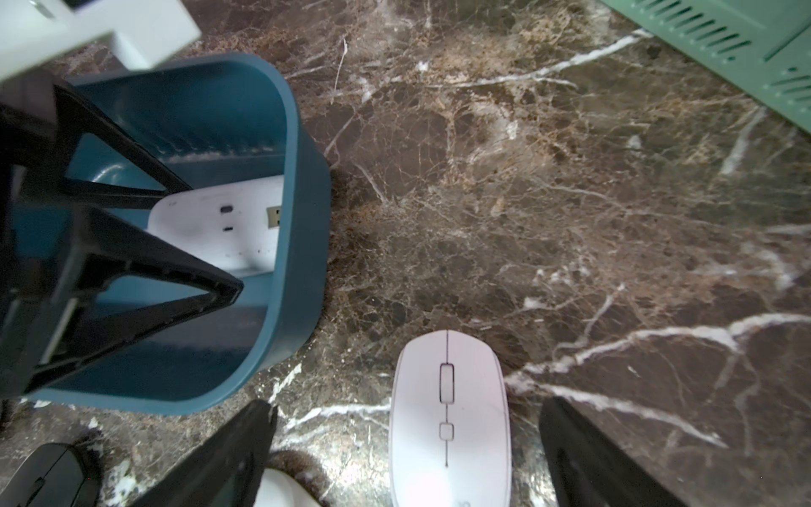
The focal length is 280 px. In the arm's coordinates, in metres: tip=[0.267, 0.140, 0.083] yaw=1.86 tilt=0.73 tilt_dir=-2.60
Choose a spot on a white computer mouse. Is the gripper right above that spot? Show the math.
White computer mouse: pixel (449, 423)
Spot straight below the gripper: (424, 388)
Offset right in the picture ~ 0.012 m
Offset up in the picture ~ -0.013 m
Picture right, in the arm's axes = (cos(yaw), sin(yaw)) = (cos(1.86), sin(1.86)) = (-0.285, 0.958)
Picture up, in the arm's axes = (-sin(yaw), cos(yaw)) = (-0.958, -0.285)
Move = offset right * picture right + offset up * picture up = 0.012 * (-0.285, 0.958) + (-0.013) * (-0.958, -0.285) = (0.009, 0.015) m
Target = tip + move = (0.267, 0.140) + (0.009, 0.015) = (0.276, 0.155) m
Distance to move = sqrt(0.009**2 + 0.015**2) = 0.017 m
Lined up (within 0.02 m)? 0.017 < 0.02, so yes
